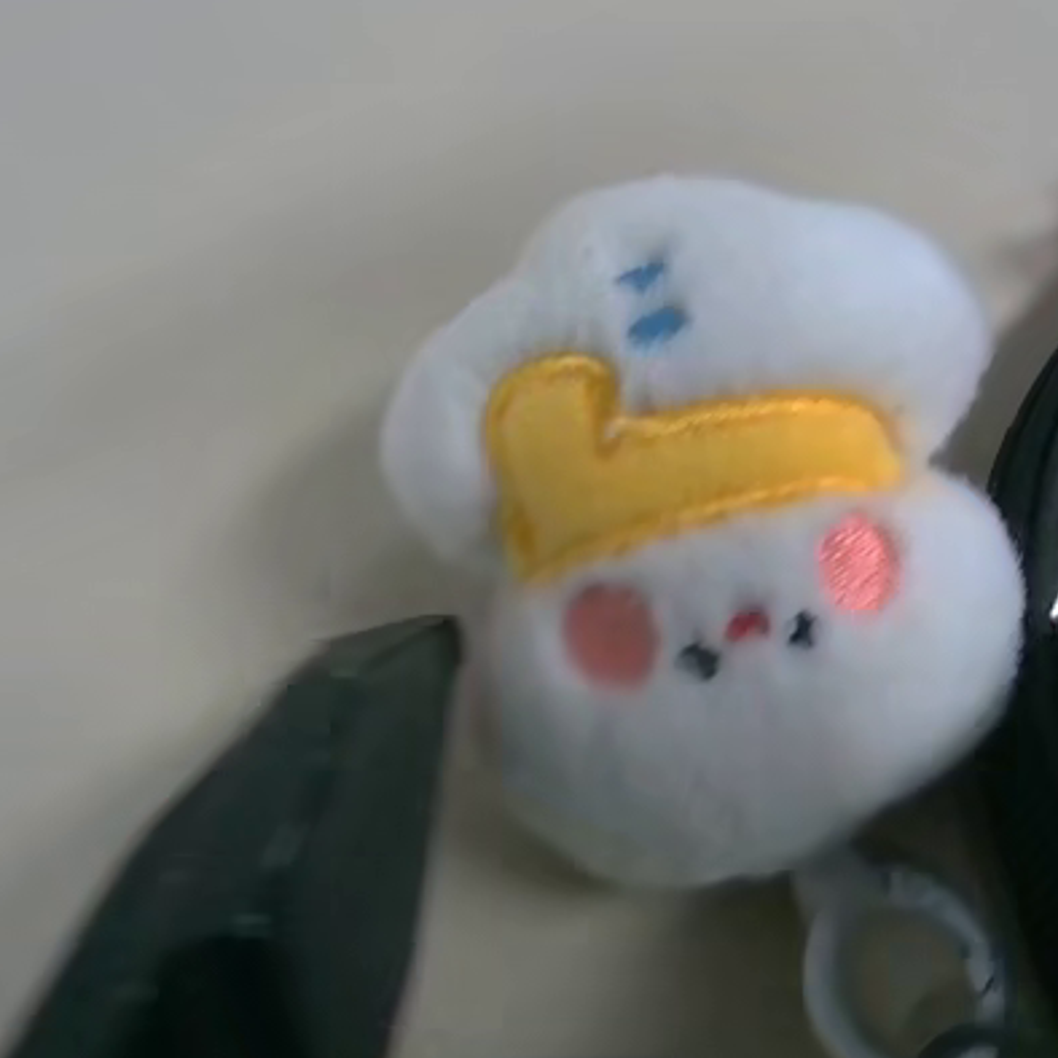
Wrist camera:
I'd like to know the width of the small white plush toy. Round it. Somewhere near 5 cm.
